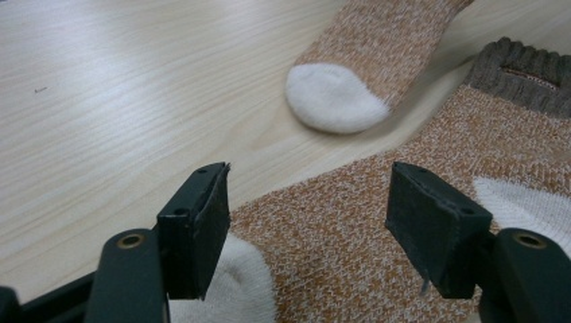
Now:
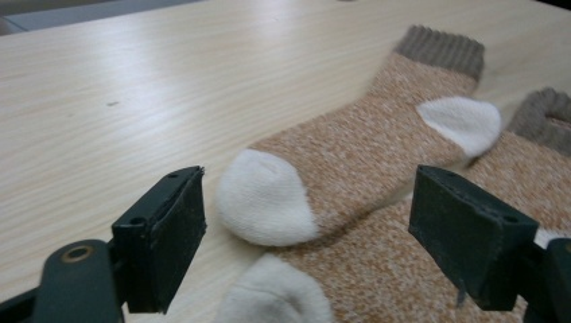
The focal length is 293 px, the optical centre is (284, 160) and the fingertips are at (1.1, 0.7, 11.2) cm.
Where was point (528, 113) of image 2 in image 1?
[484, 65]
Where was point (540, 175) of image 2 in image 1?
[493, 126]
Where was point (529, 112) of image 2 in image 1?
[485, 63]
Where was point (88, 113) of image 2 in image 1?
[11, 102]
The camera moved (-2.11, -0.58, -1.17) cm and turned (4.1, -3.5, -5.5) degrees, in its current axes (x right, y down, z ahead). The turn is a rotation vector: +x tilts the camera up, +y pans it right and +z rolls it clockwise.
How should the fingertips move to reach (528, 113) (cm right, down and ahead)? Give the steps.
In image 1: (484, 65)
Lens distortion: small, but there's too little parallax to triangulate reliably
Depth by eye ≈ 24.6 cm
Right of the camera ≈ 20.8 cm
Down from the camera ≈ -4.0 cm
Offset = (right, down, depth) − fingertips = (20.8, -4.0, 24.6) − (1.1, 0.7, 11.2) = (19.7, -4.7, 13.4) cm
Between the fingers? no
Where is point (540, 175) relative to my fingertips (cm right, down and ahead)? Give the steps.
In image 1: (493, 126)
Lens distortion: small
With the camera's turn undone = (493, 126) rotated by (-4.1, 3.5, 5.5) degrees = (522, 168)
Disparity in x = 522 − 540 = -18 px
Pixels from centre = 522 − 284 = 238 px
Depth = (focal length × move right − pixels from centre × move ahead) ÷ disparity = (293 × (-2.11) − 238 × (-1.17)) ÷ (-18) = (-618.23 − (-278.46)) ÷ (-18) = -339.77 ÷ (-18) = 18.9 cm
Right of the camera ≈ 16.8 cm
Down from the camera ≈ 1.0 cm
Offset = (right, down, depth) − fingertips = (16.8, 1.0, 18.9) − (1.1, 0.7, 11.2) = (15.7, 0.3, 7.7) cm
Between the fingers? no
